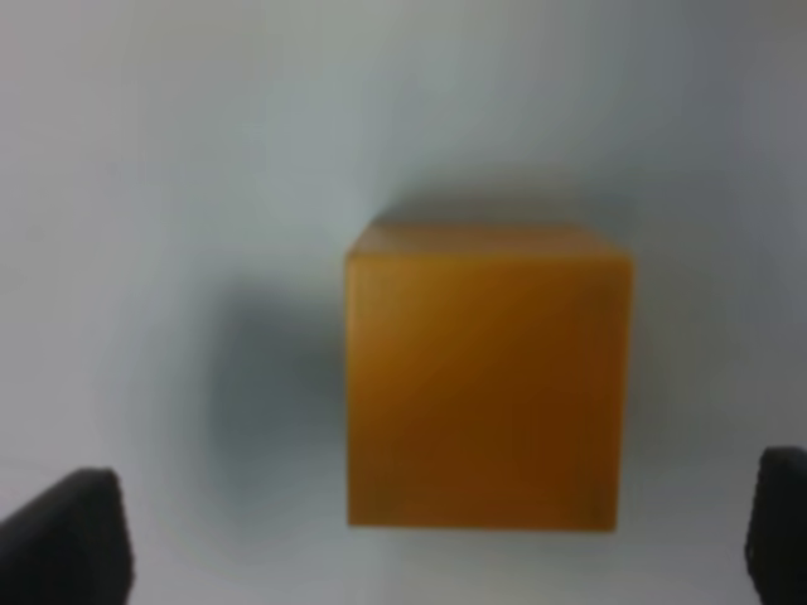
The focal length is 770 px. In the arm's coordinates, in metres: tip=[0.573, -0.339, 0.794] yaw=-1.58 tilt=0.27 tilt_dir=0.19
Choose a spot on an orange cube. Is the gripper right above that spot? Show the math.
Orange cube: pixel (487, 378)
Where the gripper would land: (422, 494)
Gap right in the image ≈ 0.009 m
Gap up in the image ≈ 0.021 m
Image right, in the arm's axes = (cos(yaw), sin(yaw)) = (cos(-1.58), sin(-1.58)) = (-0.009, -1.000)
Image up, in the arm's axes = (-sin(yaw), cos(yaw)) = (1.000, -0.009)
Move = gap right × image right + gap up × image up = 0.009 × (-0.009, -1.000) + 0.021 × (1.000, -0.009) = (0.021, -0.009) m
Target = tip + move = (0.573, -0.339) + (0.021, -0.009) = (0.594, -0.348) m
Distance to move = √(0.021² + (-0.009)²) = 0.023 m
Lined up (within 0.02 m)? 0.023 ≥ 0.02, so no
